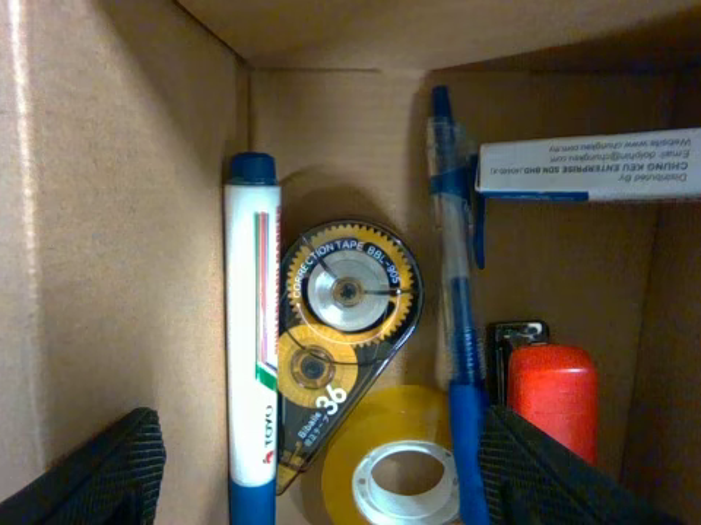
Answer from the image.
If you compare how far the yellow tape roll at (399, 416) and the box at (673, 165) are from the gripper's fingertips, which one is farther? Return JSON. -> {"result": "box"}
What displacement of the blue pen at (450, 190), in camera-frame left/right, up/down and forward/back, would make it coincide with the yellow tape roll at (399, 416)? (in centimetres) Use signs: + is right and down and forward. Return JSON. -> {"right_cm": -1.3, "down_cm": 7.2, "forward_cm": 1.3}
